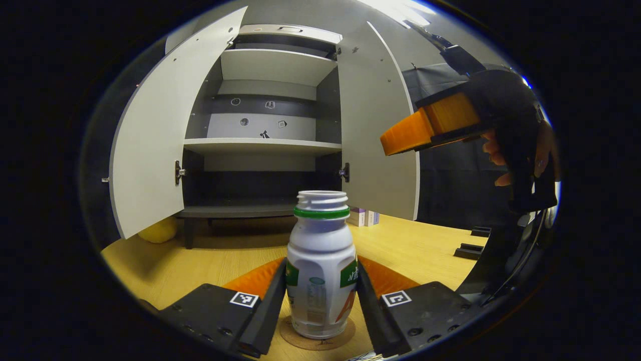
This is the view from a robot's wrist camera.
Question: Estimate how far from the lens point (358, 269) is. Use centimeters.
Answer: 11.1 centimeters

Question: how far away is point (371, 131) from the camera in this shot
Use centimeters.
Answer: 37.0 centimeters

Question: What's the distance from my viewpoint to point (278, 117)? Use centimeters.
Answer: 66.8 centimeters

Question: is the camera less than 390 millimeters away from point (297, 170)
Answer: no

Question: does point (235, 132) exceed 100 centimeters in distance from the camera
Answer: no

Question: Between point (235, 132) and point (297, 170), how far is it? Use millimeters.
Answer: 347 millimeters

